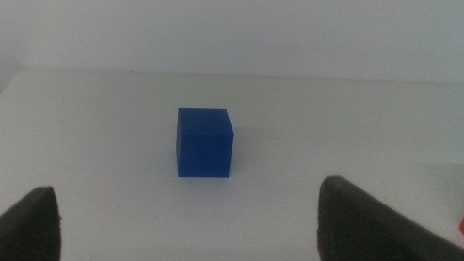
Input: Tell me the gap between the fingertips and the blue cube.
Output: approx 10.8 inches
